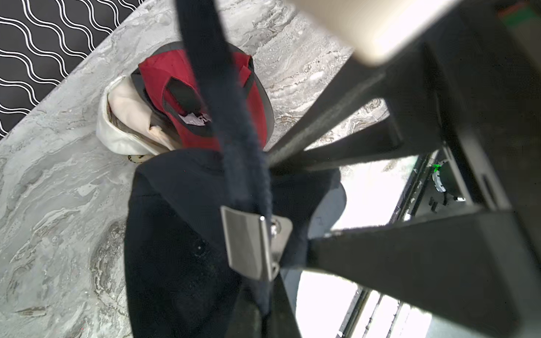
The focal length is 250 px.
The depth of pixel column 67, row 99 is 50cm.
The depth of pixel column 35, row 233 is 44cm.
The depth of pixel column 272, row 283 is 8cm.
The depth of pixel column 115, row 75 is 51cm.
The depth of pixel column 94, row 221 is 44cm.
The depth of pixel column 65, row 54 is 49cm.
